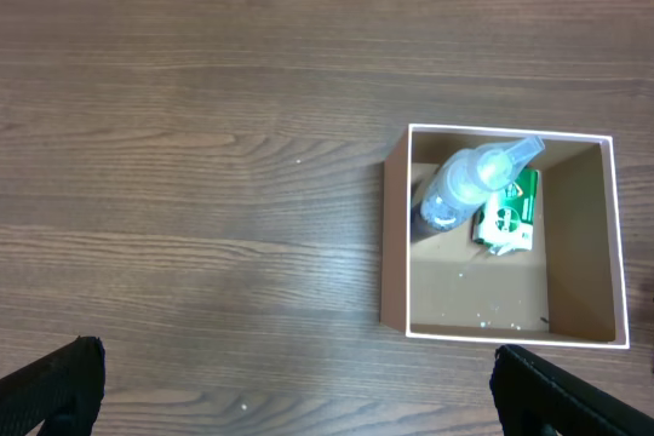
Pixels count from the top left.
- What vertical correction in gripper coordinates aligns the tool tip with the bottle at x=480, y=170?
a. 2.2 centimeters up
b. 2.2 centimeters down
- b.
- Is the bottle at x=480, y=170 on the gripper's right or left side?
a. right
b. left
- a.
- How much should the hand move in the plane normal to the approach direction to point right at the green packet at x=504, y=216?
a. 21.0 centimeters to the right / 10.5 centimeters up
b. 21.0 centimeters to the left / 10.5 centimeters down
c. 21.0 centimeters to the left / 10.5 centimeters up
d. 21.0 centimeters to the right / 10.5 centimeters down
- d.
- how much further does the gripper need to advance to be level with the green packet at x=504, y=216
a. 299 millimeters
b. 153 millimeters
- a.
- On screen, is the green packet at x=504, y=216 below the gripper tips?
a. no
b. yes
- a.
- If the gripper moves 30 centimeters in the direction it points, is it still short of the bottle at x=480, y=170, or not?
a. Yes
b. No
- b.
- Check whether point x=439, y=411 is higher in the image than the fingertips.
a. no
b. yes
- a.
